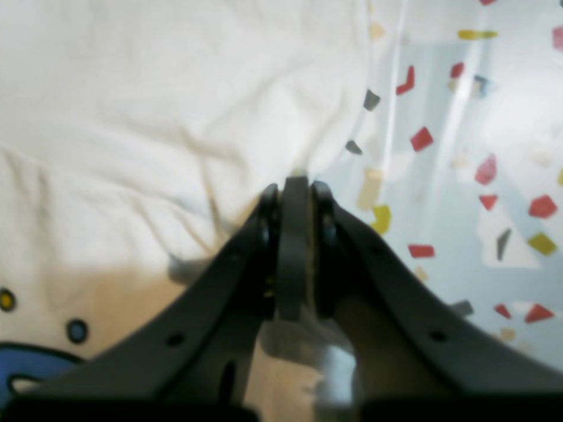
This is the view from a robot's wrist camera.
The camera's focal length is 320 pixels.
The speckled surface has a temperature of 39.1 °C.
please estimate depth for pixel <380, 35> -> 12.3 cm
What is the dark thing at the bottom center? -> It looks like the gripper, with its dark fingers close together.
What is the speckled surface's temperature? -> The speckled surface's temperature is 39.1 °C.
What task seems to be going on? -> Handling or folding cloth
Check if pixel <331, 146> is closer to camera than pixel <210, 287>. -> no
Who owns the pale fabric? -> I can't tell from the photo who owns it.
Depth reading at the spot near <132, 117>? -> 14.1 cm
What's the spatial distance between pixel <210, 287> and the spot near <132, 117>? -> 10.1 cm
